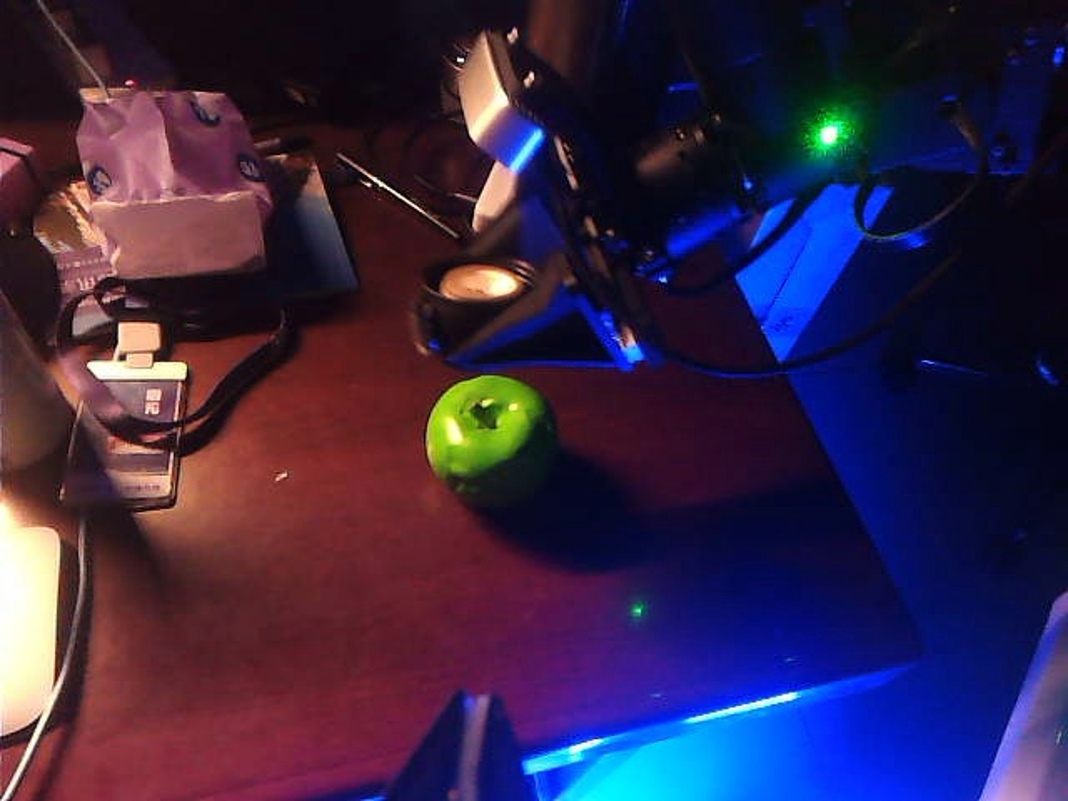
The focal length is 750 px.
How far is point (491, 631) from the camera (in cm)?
44.6
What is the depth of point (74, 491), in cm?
45.0
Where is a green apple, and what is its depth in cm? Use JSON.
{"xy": [491, 426], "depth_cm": 44.4}
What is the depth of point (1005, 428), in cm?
176.8
